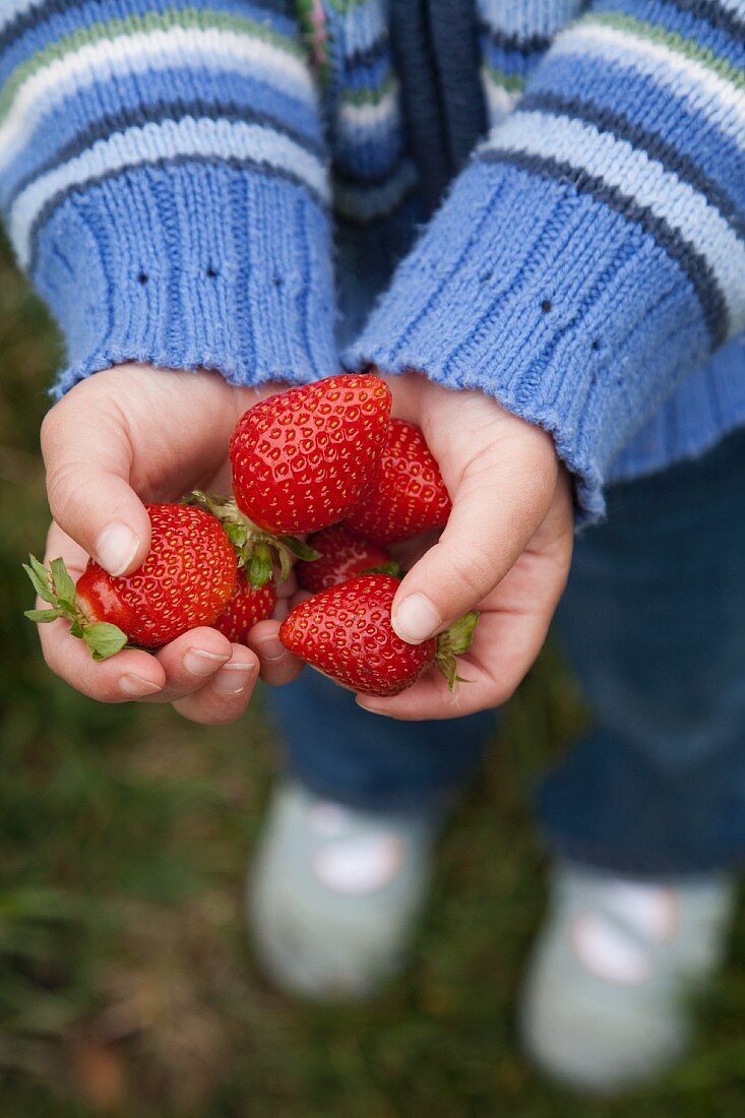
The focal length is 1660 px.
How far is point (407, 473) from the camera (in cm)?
46.2
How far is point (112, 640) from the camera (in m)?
0.428
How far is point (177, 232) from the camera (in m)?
0.469
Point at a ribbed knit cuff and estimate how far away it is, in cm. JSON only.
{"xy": [543, 315], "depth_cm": 45.0}
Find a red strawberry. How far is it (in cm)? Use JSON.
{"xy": [148, 589], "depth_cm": 43.8}
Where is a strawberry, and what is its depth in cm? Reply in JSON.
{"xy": [300, 468], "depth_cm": 44.3}
